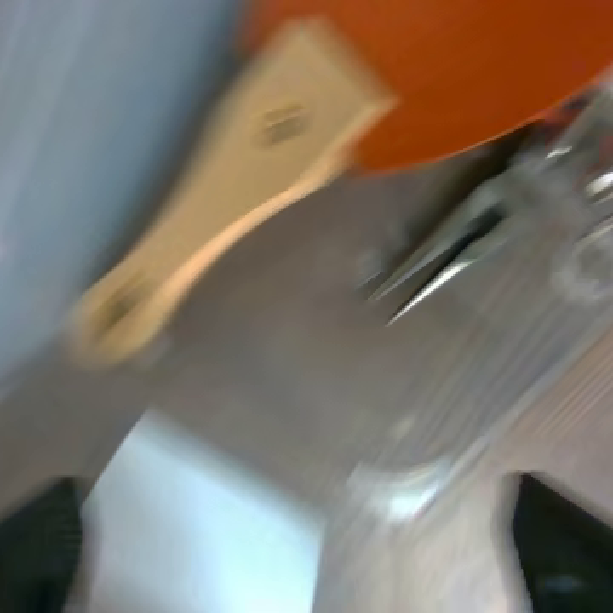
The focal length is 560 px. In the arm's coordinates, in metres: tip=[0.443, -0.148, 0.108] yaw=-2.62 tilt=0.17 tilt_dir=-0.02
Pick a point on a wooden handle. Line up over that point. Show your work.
Wooden handle: at (305, 103)
Spot straight below the gripper: (345, 291)
Offset right in the picture ~ -0.011 m
Offset up in the picture ~ 0.064 m
Picture right, in the arm's axes = (cos(yaw), sin(yaw)) = (cos(-2.62), sin(-2.62)) = (-0.867, -0.498)
Picture up, in the arm's axes = (-sin(yaw), cos(yaw)) = (0.498, -0.867)
Move = offset right * picture right + offset up * picture up = -0.011 * (-0.867, -0.498) + 0.064 * (0.498, -0.867) = (0.041, -0.050) m
New position = tip + move = (0.443, -0.148) + (0.041, -0.050) = (0.484, -0.198) m
Distance to move = sqrt(0.041**2 + (-0.050)**2) = 0.065 m
Lined up before the move (within 0.02 m)? 0.065 >= 0.02, so no
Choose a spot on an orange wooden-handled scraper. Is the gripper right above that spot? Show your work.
Orange wooden-handled scraper: at (385, 82)
Spot straight below the gripper: (345, 291)
Offset right in the picture ~ 0.011 m
Offset up in the picture ~ 0.069 m
Picture right, in the arm's axes = (cos(yaw), sin(yaw)) = (cos(-2.62), sin(-2.62)) = (-0.867, -0.498)
Picture up, in the arm's axes = (-sin(yaw), cos(yaw)) = (0.498, -0.867)
Move = offset right * picture right + offset up * picture up = 0.011 * (-0.867, -0.498) + 0.069 * (0.498, -0.867) = (0.025, -0.065) m
New position = tip + move = (0.443, -0.148) + (0.025, -0.065) = (0.468, -0.213) m
Distance to move = sqrt(0.025**2 + (-0.065)**2) = 0.070 m
Lined up (within 0.02 m)? 0.070 >= 0.02, so no
